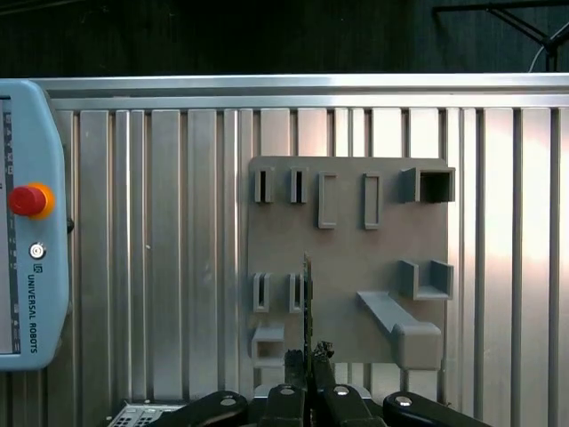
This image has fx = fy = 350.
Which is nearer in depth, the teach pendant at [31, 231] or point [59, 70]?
The teach pendant at [31, 231].

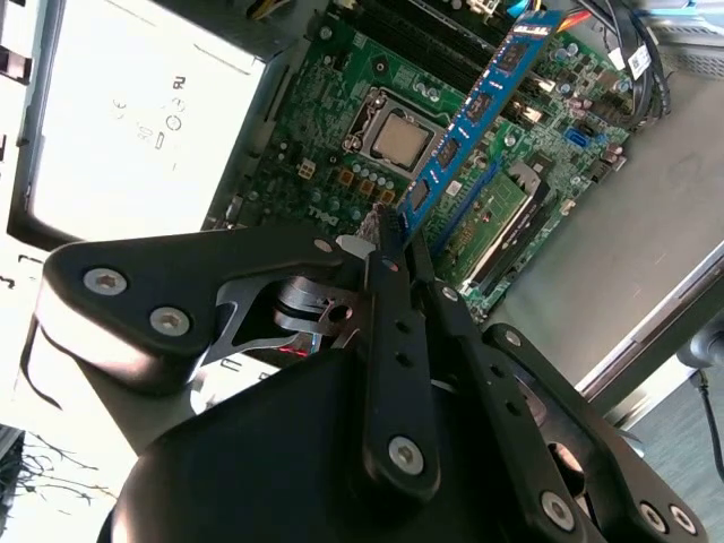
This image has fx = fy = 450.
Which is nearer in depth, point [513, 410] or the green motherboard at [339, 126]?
Point [513, 410].

